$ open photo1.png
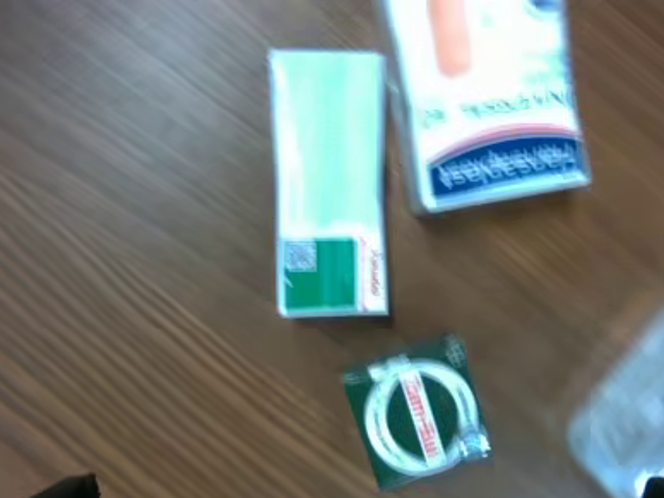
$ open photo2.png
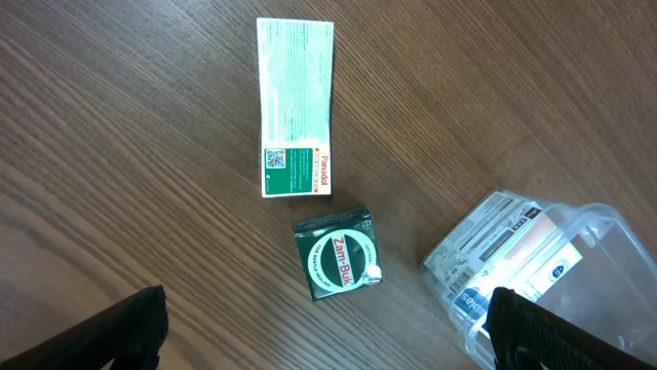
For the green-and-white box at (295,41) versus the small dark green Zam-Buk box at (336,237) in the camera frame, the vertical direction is up.
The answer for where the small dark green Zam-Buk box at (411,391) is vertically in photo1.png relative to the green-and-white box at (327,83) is down.
